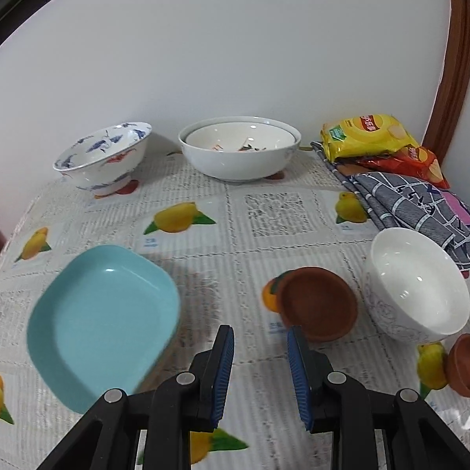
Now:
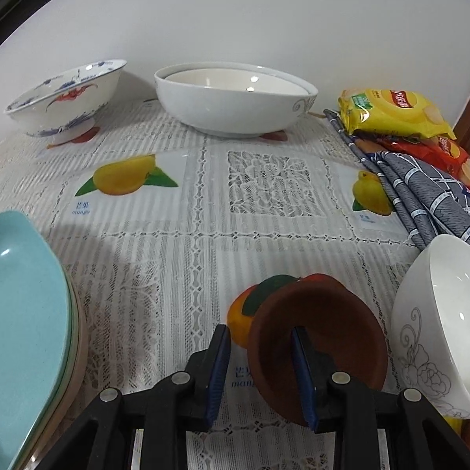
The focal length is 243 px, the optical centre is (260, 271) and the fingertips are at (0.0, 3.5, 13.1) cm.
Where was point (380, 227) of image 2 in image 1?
[357, 232]
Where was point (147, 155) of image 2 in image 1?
[188, 202]
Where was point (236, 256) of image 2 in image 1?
[262, 262]
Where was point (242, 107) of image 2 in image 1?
[248, 161]
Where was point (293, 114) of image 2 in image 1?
[285, 160]
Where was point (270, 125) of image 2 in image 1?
[270, 171]
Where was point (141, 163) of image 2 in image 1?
[187, 208]
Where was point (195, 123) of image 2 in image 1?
[216, 175]
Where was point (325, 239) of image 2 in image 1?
[316, 245]
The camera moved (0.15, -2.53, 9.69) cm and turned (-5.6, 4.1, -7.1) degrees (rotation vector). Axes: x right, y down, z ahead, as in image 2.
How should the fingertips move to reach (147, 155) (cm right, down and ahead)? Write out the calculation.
Match in image 1: (188, 202)
Lens distortion: too large to triangulate
Estimated depth: about 18.3 cm
Right of the camera: about -10.2 cm
Down from the camera: about -10.4 cm
Offset = (right, down, depth) - fingertips = (-10.2, -10.4, 18.3) - (0.0, 3.5, 13.1) = (-10.2, -13.9, 5.2) cm
Between the fingers? no
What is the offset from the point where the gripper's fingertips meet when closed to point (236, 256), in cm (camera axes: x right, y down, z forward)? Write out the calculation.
Match in image 1: (262, 262)
Lens distortion: small
Corrected for the turn = (262, 262) rotated by (5.6, -4.1, 7.1) degrees = (247, 237)
Shift in y = 237 - 256 = -19 px
Pixels from centre = 237 - 271 = -34 px
Depth = (focal length * move down - pixels from centre * move ahead) / shift = (243 * (-2.53) - (-34) * 9.69) / (-19) = (-614.79 - (-329.46)) / (-19) = -285.33 / (-19) = 15.0 cm
Right of the camera = (x - centre x) * depth / focal length = (236 - 260) * 15.0 / 243 = -1.5 cm
Down from the camera = (y - centre y) * depth / focal length = (256 - 271) * 15.0 / 243 = -0.9 cm
Offset = (right, down, depth) - fingertips = (-1.5, -0.9, 15.0) - (0.0, 3.5, 13.1) = (-1.5, -4.4, 1.9) cm
Between the fingers? no
